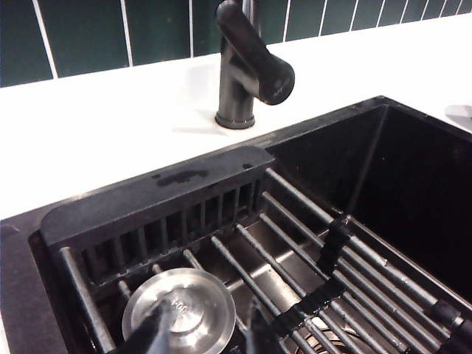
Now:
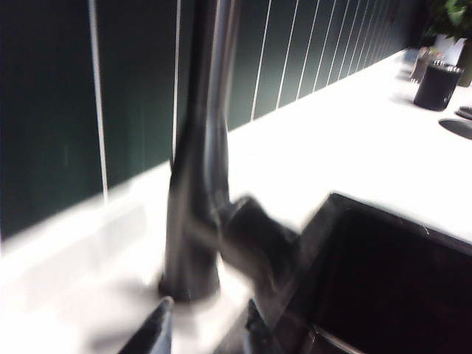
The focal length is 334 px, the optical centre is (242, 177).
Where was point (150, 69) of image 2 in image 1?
out of view
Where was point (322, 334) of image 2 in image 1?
[353, 221]
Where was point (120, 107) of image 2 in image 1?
out of view
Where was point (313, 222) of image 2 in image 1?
[347, 108]
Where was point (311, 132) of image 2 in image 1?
[393, 57]
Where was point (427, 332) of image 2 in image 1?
[442, 224]
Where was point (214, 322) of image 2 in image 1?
[243, 137]
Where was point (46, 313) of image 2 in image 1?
[152, 114]
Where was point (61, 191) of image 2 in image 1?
[166, 41]
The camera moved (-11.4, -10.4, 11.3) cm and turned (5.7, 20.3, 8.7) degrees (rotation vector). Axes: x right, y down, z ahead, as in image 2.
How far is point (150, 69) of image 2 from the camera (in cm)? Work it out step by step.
Same point in image 1: out of view, so can't triangulate
Depth ≈ 25.8 cm
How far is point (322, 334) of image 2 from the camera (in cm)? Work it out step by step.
Same point in image 1: (353, 221)
Lens distortion: small
Without the rotation = (353, 221) rotated by (-5.7, -20.3, -8.7) degrees = (239, 244)
Disparity in y = 244 − 334 = -90 px
Pixels from centre = 244 − 177 = 67 px
Depth = (focal length × move down − pixels from centre × move ahead) ÷ disparity = (334 × (-10.4) − 67 × 11.3) ÷ (-90) = (-3473.6 − 757.1) ÷ (-90) = -4230.7 ÷ (-90) = 47.0 cm
